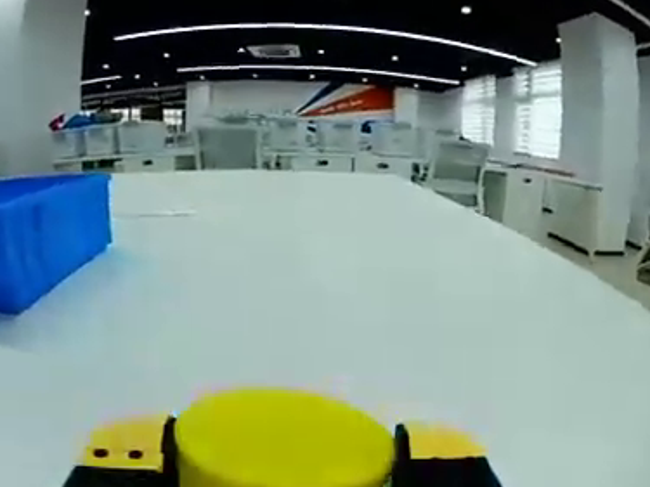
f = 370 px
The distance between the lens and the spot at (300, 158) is 239.3 centimetres.
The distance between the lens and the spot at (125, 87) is 484.5 centimetres.
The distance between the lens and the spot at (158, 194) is 62.6 centimetres.
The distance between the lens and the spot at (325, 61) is 507.1 centimetres.
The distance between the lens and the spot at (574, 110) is 323.1 centimetres.
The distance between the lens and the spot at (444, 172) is 250.0 centimetres.
